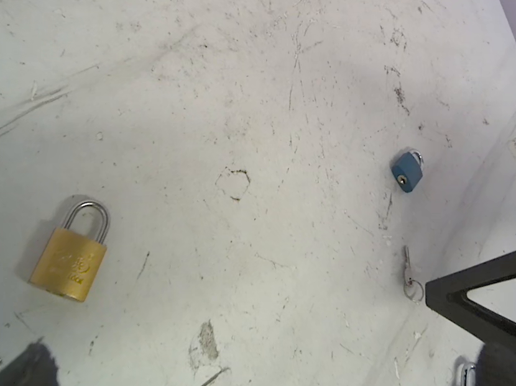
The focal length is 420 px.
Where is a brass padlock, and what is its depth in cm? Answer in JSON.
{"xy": [69, 252], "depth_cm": 18.8}
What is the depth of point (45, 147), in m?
0.207
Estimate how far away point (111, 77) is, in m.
0.239
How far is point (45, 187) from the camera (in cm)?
20.1
